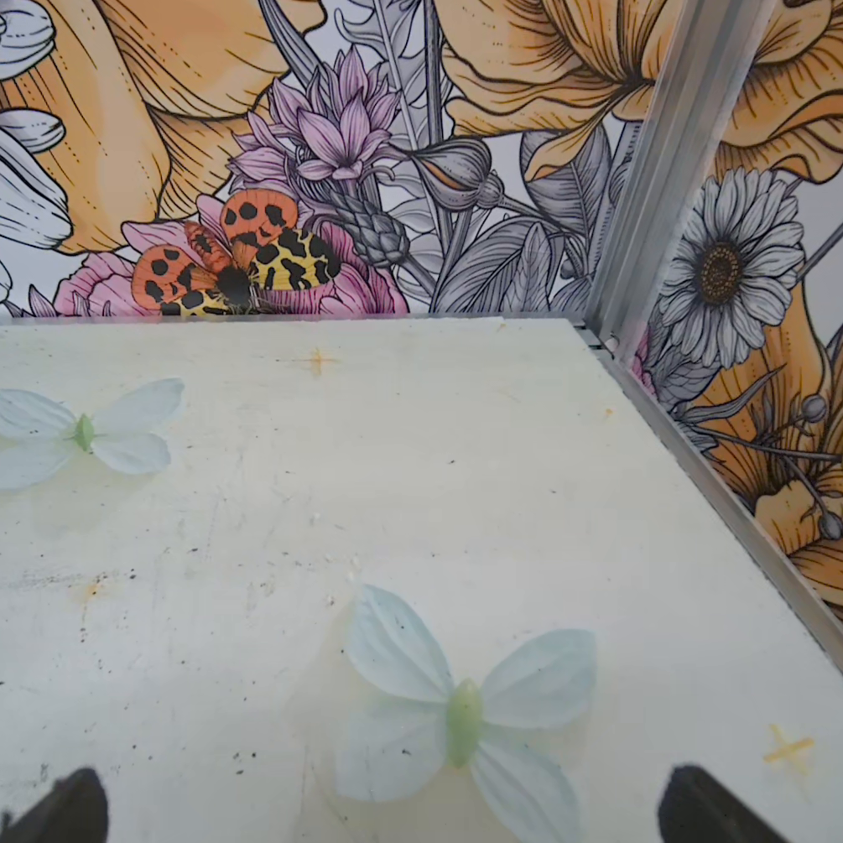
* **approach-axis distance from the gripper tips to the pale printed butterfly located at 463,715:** 3 in.
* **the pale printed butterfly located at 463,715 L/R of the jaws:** Right.
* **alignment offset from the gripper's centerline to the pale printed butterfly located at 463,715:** Right by 1 in, down by 3 in.
